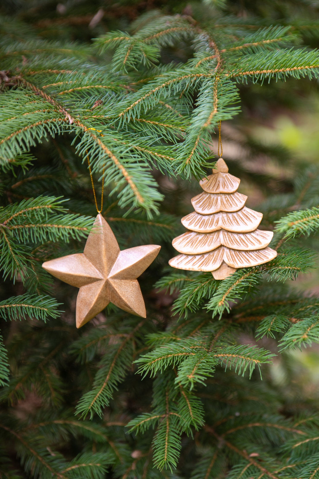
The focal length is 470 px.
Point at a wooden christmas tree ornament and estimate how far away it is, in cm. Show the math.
Location: (221, 230)
Edge pixels: (219, 279), (221, 158)
Span in the image = √((221 - 219)² + (279 - 158)²) = 121 px
Actual span ≈ 9.9 cm
Distance from the camera = focal length × actual span / span in the image = 470 × 9.9 / 121 = 38.5 cm
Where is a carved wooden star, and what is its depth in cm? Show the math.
Location: (104, 273)
Edge pixels: (44, 268), (155, 257)
Span in the image = √((155 - 44)² + (268 - 257)²) = 112 px
Actual span ≈ 9.2 cm
Distance from the camera = focal length × actual span / span in the image = 470 × 9.2 / 112 = 38.6 cm
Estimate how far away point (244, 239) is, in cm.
38.0
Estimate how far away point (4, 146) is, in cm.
32.5
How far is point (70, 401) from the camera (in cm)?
50.6
